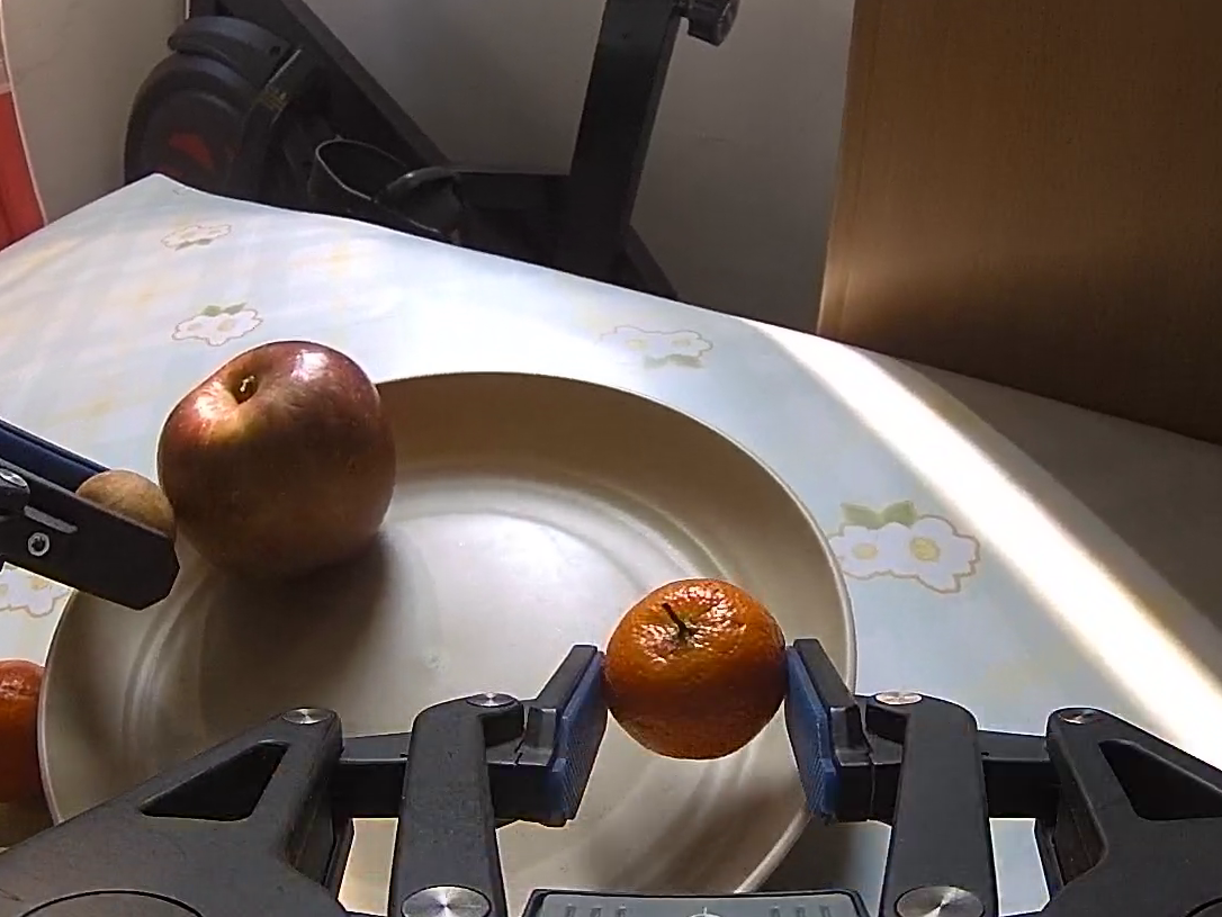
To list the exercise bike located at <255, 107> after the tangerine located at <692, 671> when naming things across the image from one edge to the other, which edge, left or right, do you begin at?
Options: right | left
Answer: right
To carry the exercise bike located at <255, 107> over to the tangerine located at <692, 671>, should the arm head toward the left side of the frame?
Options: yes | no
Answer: no
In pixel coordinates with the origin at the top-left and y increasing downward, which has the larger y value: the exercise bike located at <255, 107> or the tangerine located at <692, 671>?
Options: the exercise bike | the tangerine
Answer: the tangerine
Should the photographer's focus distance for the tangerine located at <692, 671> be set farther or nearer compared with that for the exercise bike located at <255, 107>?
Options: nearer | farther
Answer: nearer
